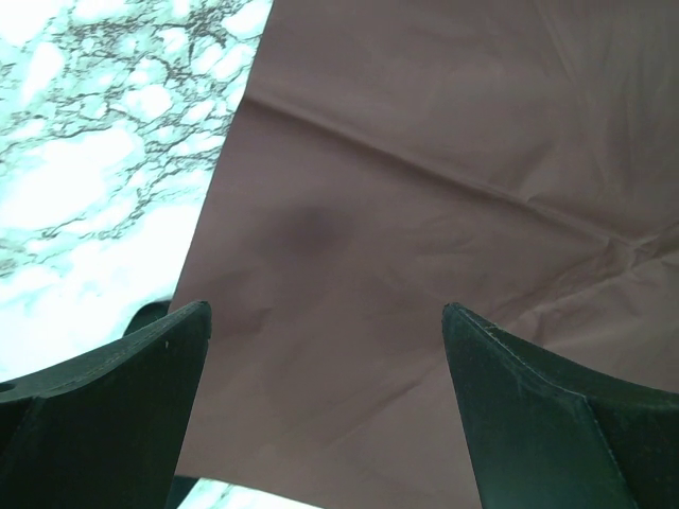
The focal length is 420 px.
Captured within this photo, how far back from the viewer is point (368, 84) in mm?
309

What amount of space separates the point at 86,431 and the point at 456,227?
295mm

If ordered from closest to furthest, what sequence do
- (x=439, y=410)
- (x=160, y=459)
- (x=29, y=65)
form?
1. (x=160, y=459)
2. (x=29, y=65)
3. (x=439, y=410)

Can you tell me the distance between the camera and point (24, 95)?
27.7cm

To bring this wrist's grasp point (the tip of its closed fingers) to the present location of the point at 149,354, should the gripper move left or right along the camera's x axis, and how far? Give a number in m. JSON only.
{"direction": "left", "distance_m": 0.042}

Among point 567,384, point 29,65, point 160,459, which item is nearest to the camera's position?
point 567,384

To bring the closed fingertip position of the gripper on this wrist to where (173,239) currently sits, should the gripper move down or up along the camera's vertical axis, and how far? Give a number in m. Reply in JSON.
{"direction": "up", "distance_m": 0.034}

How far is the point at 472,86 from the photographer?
32.1 centimetres

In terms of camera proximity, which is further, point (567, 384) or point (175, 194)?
point (175, 194)

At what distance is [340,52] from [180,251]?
0.613ft

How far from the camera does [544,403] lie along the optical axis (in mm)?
76

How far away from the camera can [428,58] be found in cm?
31.4

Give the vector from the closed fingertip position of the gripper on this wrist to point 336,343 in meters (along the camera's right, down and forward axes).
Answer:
(0.002, 0.045, 0.170)

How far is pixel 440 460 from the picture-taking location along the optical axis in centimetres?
34.2

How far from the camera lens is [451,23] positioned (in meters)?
0.313

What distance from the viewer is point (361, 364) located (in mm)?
323

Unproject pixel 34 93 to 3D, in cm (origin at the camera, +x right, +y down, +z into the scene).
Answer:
(-20.8, -11.2, 27.7)

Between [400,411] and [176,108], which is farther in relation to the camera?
[400,411]

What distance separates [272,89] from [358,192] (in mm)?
97

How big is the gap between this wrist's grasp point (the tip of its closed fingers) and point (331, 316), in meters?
0.171

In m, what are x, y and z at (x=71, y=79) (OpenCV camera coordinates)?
(-0.184, -0.123, 0.280)

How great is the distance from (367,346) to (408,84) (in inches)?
7.99

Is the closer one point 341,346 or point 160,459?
point 160,459

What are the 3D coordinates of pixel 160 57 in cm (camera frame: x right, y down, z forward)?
(-12.7, -14.1, 28.7)

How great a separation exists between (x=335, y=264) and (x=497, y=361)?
0.224 metres

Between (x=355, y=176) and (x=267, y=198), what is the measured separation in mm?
68

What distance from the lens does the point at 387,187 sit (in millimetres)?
319
